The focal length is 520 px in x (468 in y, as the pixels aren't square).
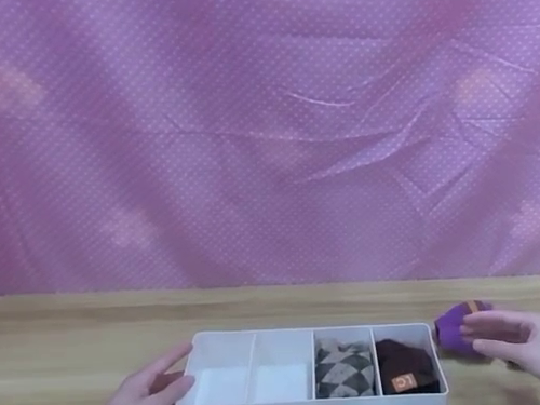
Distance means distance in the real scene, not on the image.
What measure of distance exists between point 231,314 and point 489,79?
1.715ft

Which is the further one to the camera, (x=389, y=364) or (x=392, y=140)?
(x=392, y=140)

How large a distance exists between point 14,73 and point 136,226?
271 millimetres

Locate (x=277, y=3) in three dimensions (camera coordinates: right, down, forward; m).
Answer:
(0.010, -0.253, 0.599)

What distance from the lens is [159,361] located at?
0.598m

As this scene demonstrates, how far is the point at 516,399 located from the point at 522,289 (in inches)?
10.31

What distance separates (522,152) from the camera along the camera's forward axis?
0.701 metres

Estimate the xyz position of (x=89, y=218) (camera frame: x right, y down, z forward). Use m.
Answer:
(-0.255, 0.025, 0.802)

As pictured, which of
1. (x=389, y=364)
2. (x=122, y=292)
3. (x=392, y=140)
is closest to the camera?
(x=389, y=364)

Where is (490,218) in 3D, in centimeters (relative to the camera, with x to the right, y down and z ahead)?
(34.2, 2.8, 76.4)

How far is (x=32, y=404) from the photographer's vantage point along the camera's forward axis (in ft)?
2.146

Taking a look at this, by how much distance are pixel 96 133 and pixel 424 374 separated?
53.6 cm

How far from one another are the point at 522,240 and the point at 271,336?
1.444ft

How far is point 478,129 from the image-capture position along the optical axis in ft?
2.237

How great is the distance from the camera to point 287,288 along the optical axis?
2.700ft

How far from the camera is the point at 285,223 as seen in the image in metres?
0.788

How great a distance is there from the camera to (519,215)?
2.487ft

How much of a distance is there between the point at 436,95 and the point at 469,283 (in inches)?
14.23

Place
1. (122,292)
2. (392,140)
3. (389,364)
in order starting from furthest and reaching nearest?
1. (122,292)
2. (392,140)
3. (389,364)

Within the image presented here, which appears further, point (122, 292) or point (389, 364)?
point (122, 292)

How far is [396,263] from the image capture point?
2.660 ft

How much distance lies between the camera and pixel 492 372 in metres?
0.632
